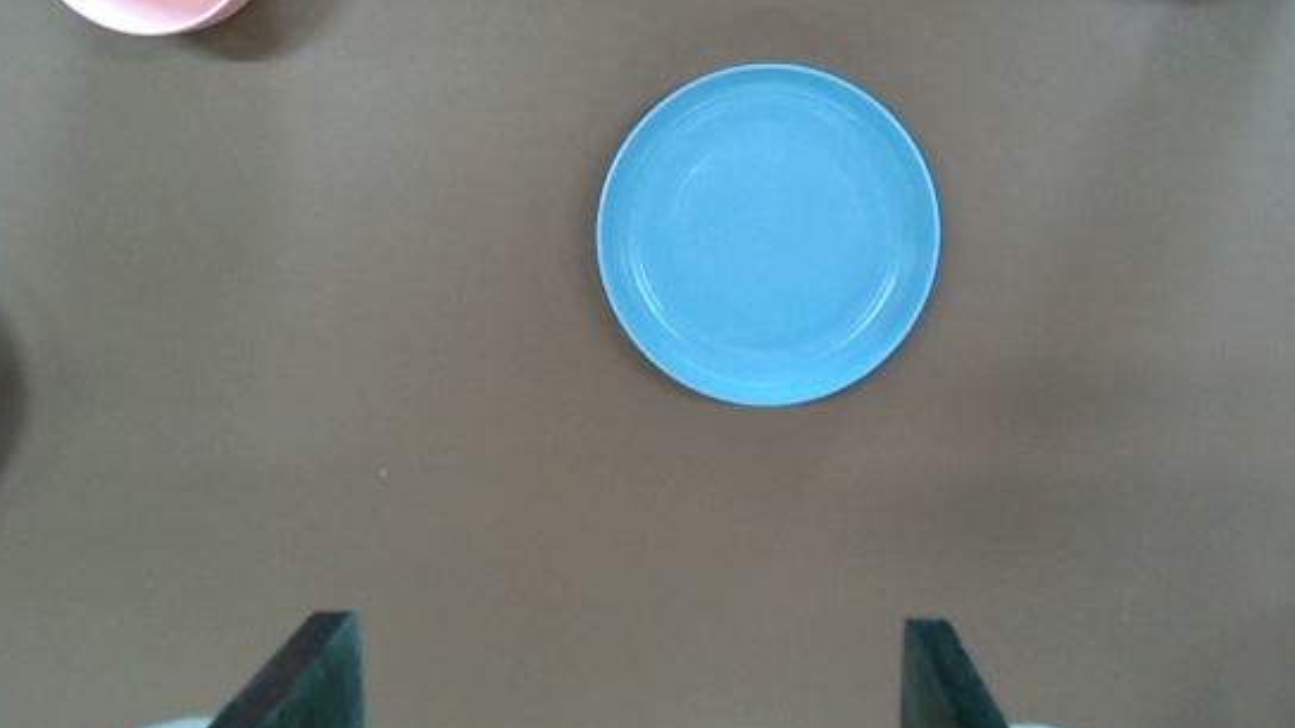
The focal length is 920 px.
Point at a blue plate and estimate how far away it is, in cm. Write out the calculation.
Location: (767, 236)
Opposite edges: (598, 235), (939, 235)
Span in the image = 939 - 598 = 341 px
True span ~ 19.9 cm
Distance from the camera = focal length * true span / span in the image = 920 * 19.9 / 341 = 53.7 cm
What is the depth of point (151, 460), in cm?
58.3
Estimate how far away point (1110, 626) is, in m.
0.586
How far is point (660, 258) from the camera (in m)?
0.553
